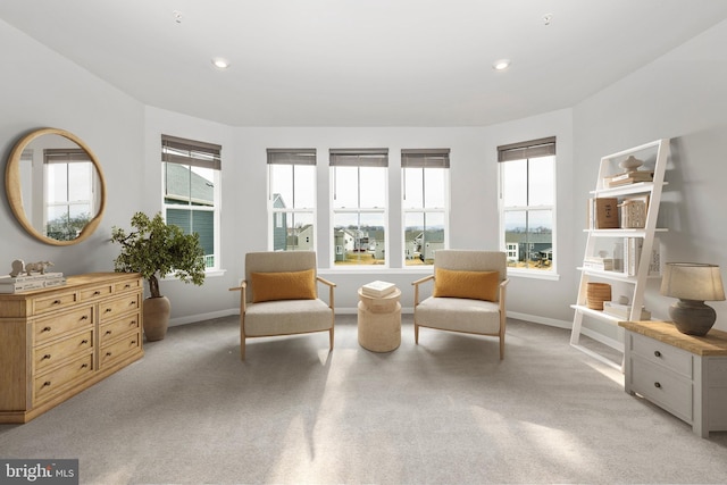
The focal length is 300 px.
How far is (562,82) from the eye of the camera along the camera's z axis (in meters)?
3.06

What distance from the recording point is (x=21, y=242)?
7.90 ft

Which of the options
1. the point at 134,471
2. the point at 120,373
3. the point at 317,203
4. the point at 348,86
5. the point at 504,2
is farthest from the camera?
the point at 317,203

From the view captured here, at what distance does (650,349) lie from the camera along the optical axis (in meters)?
2.04

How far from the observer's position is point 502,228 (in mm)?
4242

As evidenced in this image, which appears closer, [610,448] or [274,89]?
[610,448]

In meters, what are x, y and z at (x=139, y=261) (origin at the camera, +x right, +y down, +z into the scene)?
(-2.23, 0.19, 2.95)

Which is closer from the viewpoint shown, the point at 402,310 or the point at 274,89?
the point at 274,89

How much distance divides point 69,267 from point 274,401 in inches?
94.8

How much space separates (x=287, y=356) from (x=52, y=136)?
2.85 metres

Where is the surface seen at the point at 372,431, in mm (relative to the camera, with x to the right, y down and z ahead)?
(51, 1131, 1786)

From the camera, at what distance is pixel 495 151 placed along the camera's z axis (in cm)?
422

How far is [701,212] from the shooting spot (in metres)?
2.35

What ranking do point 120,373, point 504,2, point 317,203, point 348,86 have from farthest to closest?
point 317,203, point 348,86, point 120,373, point 504,2

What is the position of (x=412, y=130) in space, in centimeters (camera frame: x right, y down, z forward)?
(72, -164, 434)

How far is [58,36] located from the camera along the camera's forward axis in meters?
2.40

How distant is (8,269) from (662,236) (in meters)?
5.43

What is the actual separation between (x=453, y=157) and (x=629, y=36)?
7.13ft

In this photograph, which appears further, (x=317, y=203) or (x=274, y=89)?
(x=317, y=203)

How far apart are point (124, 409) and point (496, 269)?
3.44 meters

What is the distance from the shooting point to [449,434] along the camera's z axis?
1.75 m

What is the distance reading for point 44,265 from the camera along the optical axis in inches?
87.1

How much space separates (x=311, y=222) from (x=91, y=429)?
3123 mm
